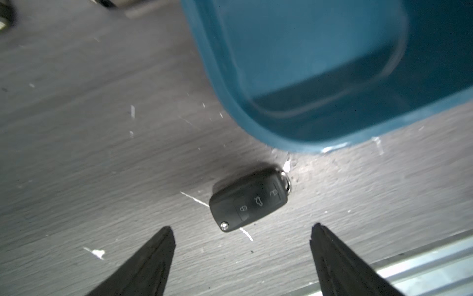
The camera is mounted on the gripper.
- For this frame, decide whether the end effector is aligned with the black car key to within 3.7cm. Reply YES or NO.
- YES
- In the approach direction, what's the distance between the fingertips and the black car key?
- approx. 3.7cm
